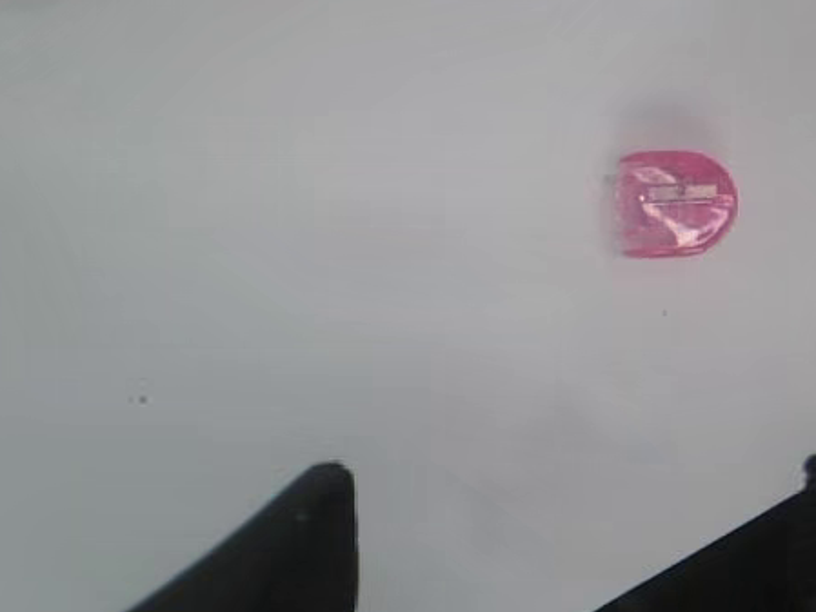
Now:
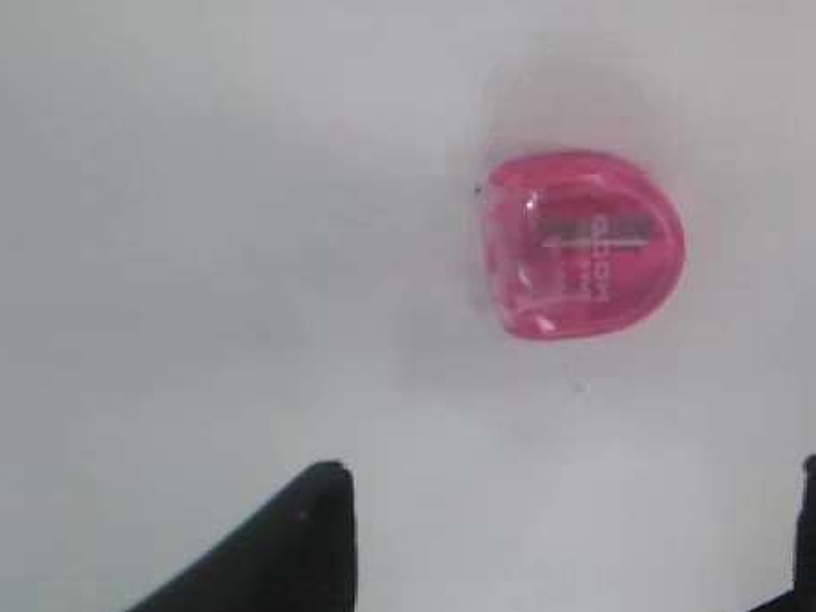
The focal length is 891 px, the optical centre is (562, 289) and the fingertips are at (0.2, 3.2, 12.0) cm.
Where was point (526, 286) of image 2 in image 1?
[639, 226]
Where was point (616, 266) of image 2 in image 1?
[697, 212]
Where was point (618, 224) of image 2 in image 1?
[697, 187]
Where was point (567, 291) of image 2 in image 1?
[667, 227]
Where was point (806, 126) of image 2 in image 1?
[800, 148]
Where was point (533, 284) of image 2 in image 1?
[644, 224]
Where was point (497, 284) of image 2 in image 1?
[620, 229]
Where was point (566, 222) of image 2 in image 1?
[664, 185]
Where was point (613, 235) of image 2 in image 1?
[693, 194]
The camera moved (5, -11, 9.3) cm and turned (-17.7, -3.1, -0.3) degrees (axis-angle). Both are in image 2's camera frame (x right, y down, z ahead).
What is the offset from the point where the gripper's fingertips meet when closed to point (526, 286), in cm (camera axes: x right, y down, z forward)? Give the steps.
Match in image 1: (639, 226)
Lens distortion: small
Corrected for the turn = (639, 226) rotated by (17.7, 3.1, 0.3) degrees = (697, -67)
Shift in y = -67 - 286 = -353 px
Pixels from centre = -67 - 289 = -356 px
Depth = (focal length * move down - pixels from centre * move ahead) / shift = (891 * (-11) - (-356) * 9.3) / (-353) = (-9801 - (-3310.8)) / (-353) = -6490.2 / (-353) = 18.4 cm
Right of the camera = (x - centre x) * depth / focal length = (526 - 562) * 18.4 / 891 = -0.7 cm
Down from the camera = (y - centre y) * depth / focal length = (286 - 289) * 18.4 / 891 = -0.1 cm
Offset = (right, down, depth) - fingertips = (-0.7, -0.1, 18.4) - (0.2, 3.2, 12.0) = (-0.9, -3.3, 6.4) cm
If I closed now, would that point be between the fingertips? no
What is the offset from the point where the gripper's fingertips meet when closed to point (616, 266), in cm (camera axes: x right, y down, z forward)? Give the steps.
Match in image 1: (697, 212)
Lens distortion: small
Corrected for the turn = (697, 212) rotated by (17.7, 3.1, 0.3) degrees = (761, -84)
Shift in y = -84 - 266 = -350 px
Pixels from centre = -84 - 289 = -373 px
Depth = (focal length * move down - pixels from centre * move ahead) / shift = (891 * (-11) - (-373) * 9.3) / (-350) = (-9801 - (-3468.9)) / (-350) = -6332.1 / (-350) = 18.1 cm
Right of the camera = (x - centre x) * depth / focal length = (616 - 562) * 18.1 / 891 = 1.1 cm
Down from the camera = (y - centre y) * depth / focal length = (266 - 289) * 18.1 / 891 = -0.5 cm
Offset = (right, down, depth) - fingertips = (1.1, -0.5, 18.1) - (0.2, 3.2, 12.0) = (0.9, -3.7, 6.1) cm
If I closed now, would that point be between the fingertips? no
